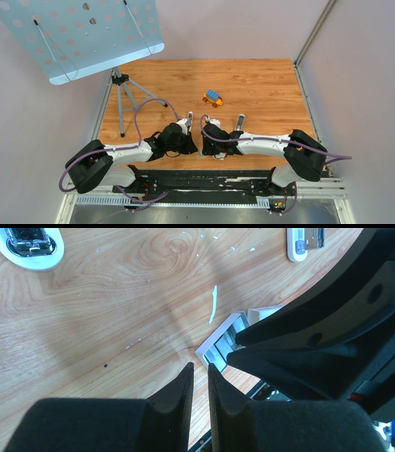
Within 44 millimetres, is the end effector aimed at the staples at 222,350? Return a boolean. true
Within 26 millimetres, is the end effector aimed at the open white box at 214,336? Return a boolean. true
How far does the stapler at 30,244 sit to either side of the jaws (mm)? left by 84 millimetres
